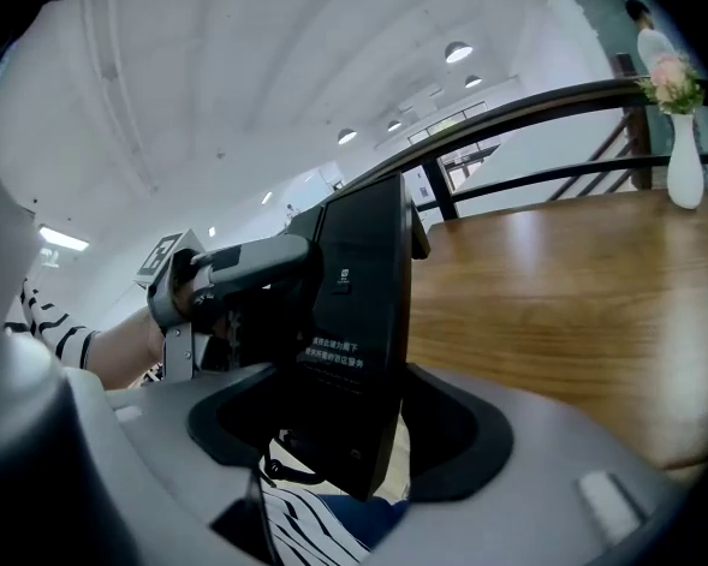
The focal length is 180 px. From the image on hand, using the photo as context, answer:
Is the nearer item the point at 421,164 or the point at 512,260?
the point at 512,260

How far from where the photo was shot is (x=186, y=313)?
129mm

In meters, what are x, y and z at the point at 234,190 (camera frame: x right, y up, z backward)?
(-3.115, 2.432, -3.930)

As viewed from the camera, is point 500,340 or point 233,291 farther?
point 500,340

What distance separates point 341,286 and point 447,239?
2.037 ft

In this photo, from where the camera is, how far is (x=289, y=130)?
371.8 cm

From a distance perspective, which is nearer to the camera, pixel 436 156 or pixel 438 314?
pixel 438 314

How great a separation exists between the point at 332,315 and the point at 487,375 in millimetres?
280

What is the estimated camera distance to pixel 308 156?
4588 mm

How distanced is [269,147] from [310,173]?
1502 millimetres

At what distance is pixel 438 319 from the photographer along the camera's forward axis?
0.370m

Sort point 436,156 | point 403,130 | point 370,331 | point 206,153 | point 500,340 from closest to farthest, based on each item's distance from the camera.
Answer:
1. point 370,331
2. point 500,340
3. point 436,156
4. point 206,153
5. point 403,130

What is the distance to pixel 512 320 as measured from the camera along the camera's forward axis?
0.265 m

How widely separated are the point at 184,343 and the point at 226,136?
203.48 inches

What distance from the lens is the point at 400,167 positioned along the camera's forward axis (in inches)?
28.72

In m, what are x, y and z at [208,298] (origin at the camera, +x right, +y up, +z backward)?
(-0.127, -0.014, -0.133)

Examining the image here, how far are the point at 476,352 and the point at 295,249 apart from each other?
1.045ft

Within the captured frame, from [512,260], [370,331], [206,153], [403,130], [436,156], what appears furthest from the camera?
[403,130]

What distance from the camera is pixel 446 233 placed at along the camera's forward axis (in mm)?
632

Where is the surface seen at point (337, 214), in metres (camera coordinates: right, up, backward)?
(-0.011, 0.045, -0.116)

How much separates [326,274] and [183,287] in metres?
0.141

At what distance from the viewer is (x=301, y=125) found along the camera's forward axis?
3.798 metres

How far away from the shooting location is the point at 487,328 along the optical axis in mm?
286
